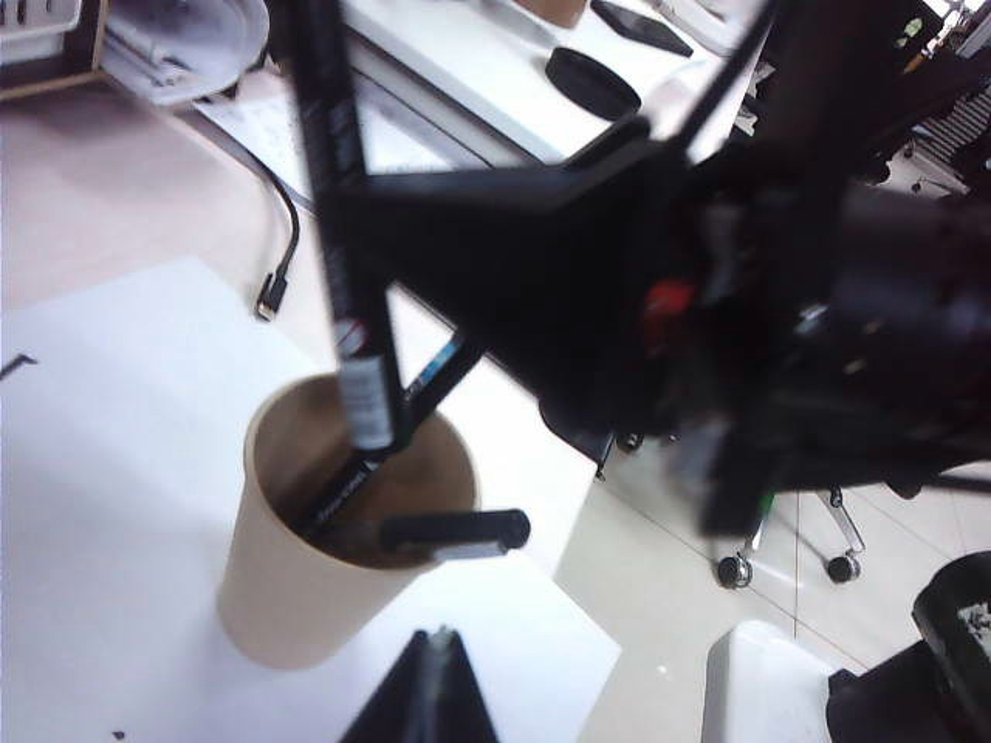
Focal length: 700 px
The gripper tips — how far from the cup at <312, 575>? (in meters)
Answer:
Roughly 0.112 m.
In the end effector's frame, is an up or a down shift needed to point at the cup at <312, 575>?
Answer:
Down.
